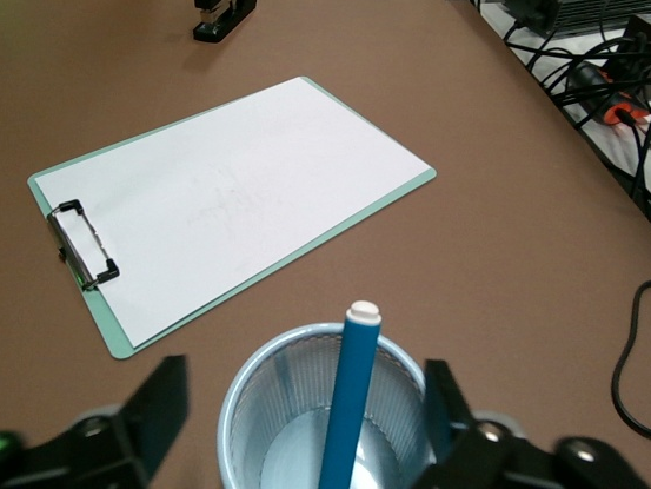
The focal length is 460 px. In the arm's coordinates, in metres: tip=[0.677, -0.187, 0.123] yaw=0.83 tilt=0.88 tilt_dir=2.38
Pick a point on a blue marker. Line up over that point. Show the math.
Blue marker: at (364, 318)
Spot straight below the gripper: (314, 464)
Offset right in the picture ~ 0.022 m
Offset up in the picture ~ 0.028 m
Picture right, in the arm's axes = (cos(yaw), sin(yaw)) = (cos(0.83), sin(0.83)) = (0.675, 0.738)
Picture up, in the arm's axes = (-sin(yaw), cos(yaw)) = (-0.738, 0.675)
Move = offset right * picture right + offset up * picture up = 0.022 * (0.675, 0.738) + 0.028 * (-0.738, 0.675) = (-0.006, 0.035) m
New position = tip + move = (0.677, -0.187) + (-0.006, 0.035) = (0.671, -0.152) m
Length of the move = sqrt((-0.006)**2 + 0.035**2) = 0.036 m
Lined up before moving (within 0.02 m)? 0.036 >= 0.02, so no
